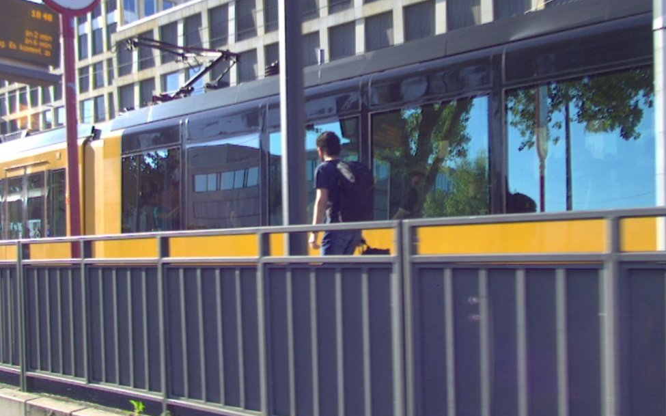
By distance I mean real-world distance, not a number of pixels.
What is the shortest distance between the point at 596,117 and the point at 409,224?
24.2ft

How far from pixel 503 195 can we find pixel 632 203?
121 centimetres

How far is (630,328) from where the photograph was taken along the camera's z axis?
2.08m

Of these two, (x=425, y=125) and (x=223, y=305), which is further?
(x=425, y=125)

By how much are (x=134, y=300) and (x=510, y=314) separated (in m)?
2.01

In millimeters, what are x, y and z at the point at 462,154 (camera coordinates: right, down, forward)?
(1870, -747, 10216)

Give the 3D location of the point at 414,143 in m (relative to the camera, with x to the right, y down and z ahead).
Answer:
(1.25, -0.97, 10.80)

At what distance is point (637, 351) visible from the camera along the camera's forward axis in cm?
207

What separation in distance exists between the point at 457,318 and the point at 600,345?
470 mm

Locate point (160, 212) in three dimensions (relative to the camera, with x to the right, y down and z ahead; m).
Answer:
(-2.72, 0.08, 10.58)

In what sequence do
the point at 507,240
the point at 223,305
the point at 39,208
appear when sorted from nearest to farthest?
1. the point at 223,305
2. the point at 507,240
3. the point at 39,208

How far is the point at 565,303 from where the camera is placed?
87.4 inches

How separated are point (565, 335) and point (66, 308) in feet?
9.31

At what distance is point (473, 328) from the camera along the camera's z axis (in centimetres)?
236

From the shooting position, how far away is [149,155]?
34.7 ft

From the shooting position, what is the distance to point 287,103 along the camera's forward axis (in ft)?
9.59

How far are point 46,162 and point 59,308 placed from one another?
943cm

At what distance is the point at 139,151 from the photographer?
10791 mm

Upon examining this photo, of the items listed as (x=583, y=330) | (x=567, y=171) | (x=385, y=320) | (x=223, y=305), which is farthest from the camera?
(x=567, y=171)

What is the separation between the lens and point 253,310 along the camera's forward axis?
3.00 m

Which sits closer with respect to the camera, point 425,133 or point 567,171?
point 567,171

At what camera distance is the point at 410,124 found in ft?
35.3

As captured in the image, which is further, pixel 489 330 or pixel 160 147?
pixel 160 147
